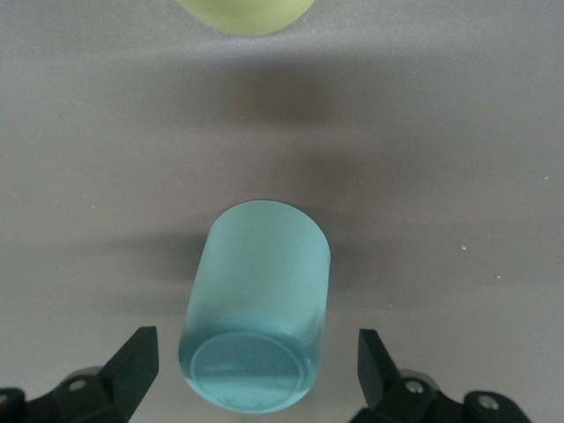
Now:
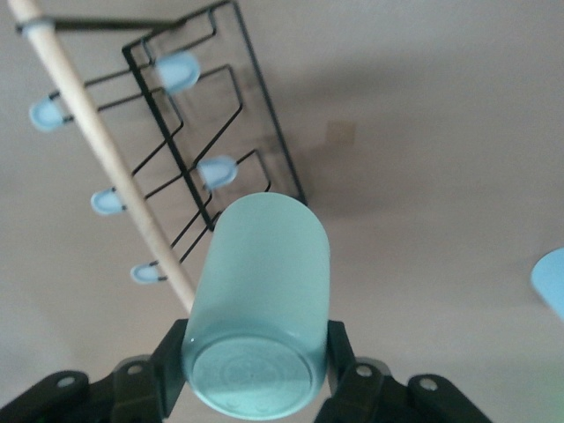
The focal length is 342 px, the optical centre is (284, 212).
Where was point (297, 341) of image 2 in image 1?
moved
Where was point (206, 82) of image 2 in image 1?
out of view
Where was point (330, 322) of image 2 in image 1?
on the gripper
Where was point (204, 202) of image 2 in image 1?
out of view
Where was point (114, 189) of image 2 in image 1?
out of view
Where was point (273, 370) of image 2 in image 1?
moved
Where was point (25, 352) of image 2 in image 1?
out of view
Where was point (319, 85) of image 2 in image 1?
out of view
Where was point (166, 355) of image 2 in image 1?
on the gripper
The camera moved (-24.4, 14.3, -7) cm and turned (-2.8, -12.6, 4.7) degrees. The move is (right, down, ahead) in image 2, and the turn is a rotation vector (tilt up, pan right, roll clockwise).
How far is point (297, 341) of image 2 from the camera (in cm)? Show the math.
In image 1: it moved, so can't triangulate
Estimated depth ≈ 12.1 cm
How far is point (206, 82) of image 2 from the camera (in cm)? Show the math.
In image 1: out of view, so can't triangulate
Estimated depth ≈ 35.5 cm
